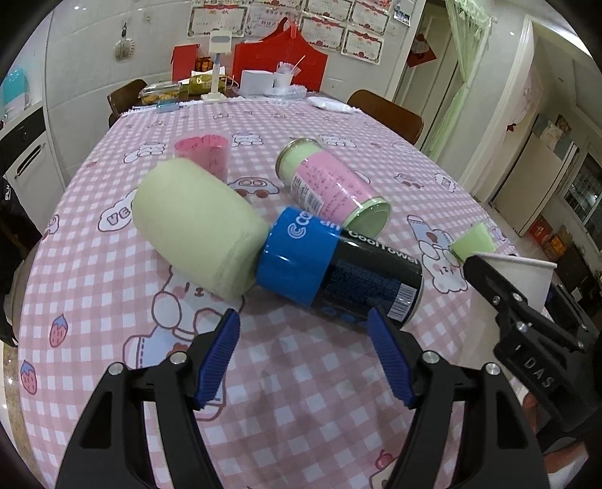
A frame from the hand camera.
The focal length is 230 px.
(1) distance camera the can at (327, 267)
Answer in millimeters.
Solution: 141 mm
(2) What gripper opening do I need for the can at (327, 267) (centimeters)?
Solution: 5.9 cm
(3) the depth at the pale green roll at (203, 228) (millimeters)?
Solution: 132 mm
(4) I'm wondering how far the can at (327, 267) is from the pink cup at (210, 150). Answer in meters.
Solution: 0.161 m
